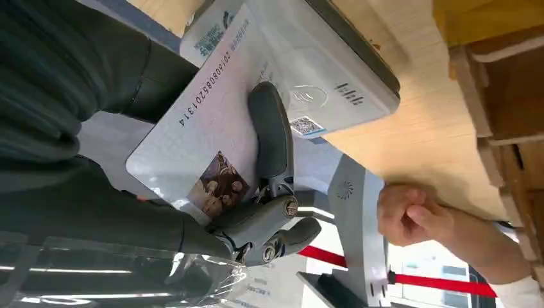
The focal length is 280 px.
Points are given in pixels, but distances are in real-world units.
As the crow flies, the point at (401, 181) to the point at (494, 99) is 31cm.
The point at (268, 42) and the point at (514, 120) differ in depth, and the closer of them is the point at (514, 120).
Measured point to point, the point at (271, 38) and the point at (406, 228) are 34cm apart.
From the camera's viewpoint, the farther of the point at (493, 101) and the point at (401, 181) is the point at (401, 181).
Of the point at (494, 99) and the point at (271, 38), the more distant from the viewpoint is the point at (271, 38).
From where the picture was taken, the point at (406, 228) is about 38cm away.
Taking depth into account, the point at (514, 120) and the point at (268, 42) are 10cm apart.
